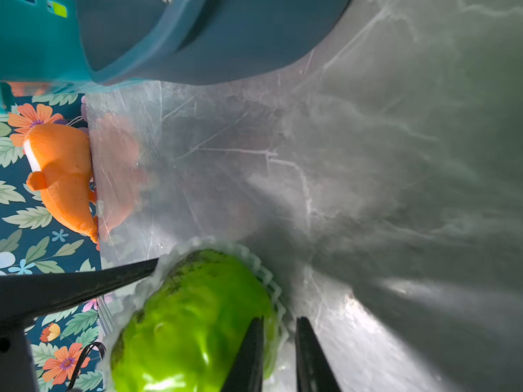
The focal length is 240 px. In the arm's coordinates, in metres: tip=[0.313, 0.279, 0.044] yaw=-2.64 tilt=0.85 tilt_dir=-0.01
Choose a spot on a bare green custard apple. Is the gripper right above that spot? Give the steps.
Bare green custard apple: pixel (178, 344)
Going straight down, the gripper lands at: (322, 299)
Gap right in the image: about -0.027 m
Gap up in the image: about -0.006 m
Image right, in the arm's axes = (cos(yaw), sin(yaw)) = (cos(-2.64), sin(-2.64)) = (-0.877, -0.481)
Image up, in the arm's axes = (-sin(yaw), cos(yaw)) = (0.481, -0.877)
Move = gap right * image right + gap up * image up = -0.027 * (-0.877, -0.481) + (-0.006) * (0.481, -0.877) = (0.021, 0.018) m
Target = tip + move = (0.313, 0.279) + (0.021, 0.018) = (0.334, 0.297) m
Distance to move = sqrt(0.021^2 + 0.018^2) = 0.028 m
Lined up (within 0.02 m)? 0.028 >= 0.02, so no
